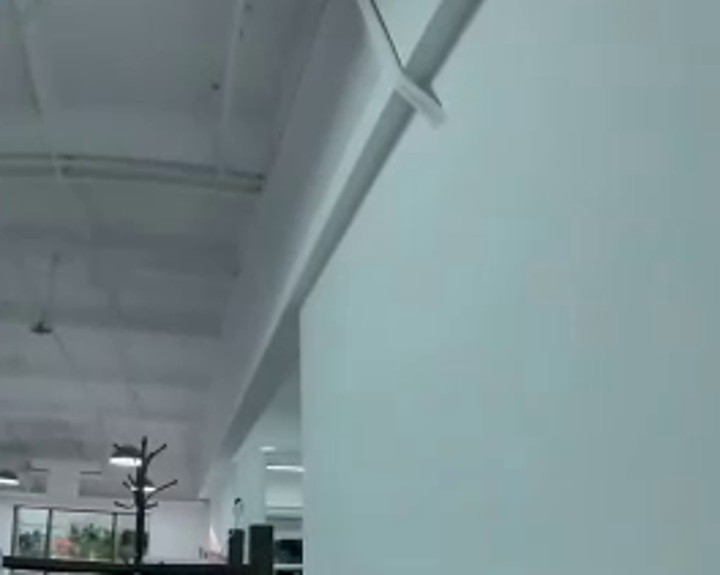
Question: Tell me: the spot at (355,271) or the spot at (312,170), which is nearer the camera?
Answer: The closer one is the spot at (355,271).

Question: Hey, which is nearer the camera, the spot at (557,96) or the spot at (426,181)?
Answer: The spot at (557,96) is in front.

Question: Check whether the spot at (47,298) lies at a greater depth than the spot at (612,396). (Y/N)
Answer: Y

Question: camera to the spot at (85,475) distance pls
Answer: Roughly 4.09 meters from the viewpoint.

Question: What's the straight distance from the spot at (312,170) over to the spot at (47,298)?
Answer: It comes to 3.45 meters.

Question: Can you estimate how far the spot at (557,96) is from the spot at (85,475)?
Answer: approx 5.73 meters

